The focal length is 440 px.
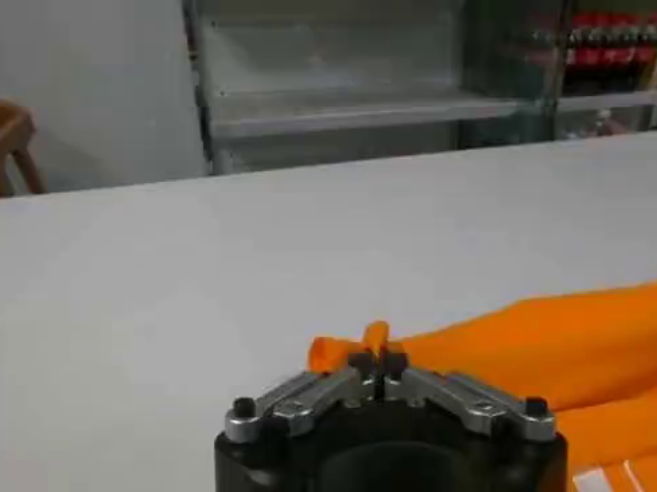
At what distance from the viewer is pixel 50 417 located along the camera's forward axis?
22.4 centimetres

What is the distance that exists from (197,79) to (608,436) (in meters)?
0.990

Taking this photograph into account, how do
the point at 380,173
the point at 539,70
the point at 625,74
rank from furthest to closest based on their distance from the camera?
the point at 625,74
the point at 539,70
the point at 380,173

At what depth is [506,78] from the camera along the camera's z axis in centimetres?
137.9

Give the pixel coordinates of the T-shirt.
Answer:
[617,334]

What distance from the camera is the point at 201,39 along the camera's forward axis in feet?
4.446

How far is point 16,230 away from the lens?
42.5 centimetres

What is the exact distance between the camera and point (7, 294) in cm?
32.7

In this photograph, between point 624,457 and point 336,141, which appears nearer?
point 624,457

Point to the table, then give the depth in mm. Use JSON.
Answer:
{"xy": [189, 269], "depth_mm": 353}

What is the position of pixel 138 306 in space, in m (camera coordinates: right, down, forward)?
(-0.130, 0.042, 0.309)

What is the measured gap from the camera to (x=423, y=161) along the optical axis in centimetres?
59.2

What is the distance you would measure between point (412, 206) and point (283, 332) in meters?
0.233

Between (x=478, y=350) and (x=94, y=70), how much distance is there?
1641mm

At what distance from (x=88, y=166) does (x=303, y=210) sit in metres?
1.458

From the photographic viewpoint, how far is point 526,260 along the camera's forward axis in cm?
34.9

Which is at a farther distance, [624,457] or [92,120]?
[92,120]

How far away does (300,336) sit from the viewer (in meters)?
0.274

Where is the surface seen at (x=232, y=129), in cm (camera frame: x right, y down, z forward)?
(-24.3, -29.7, 113.7)
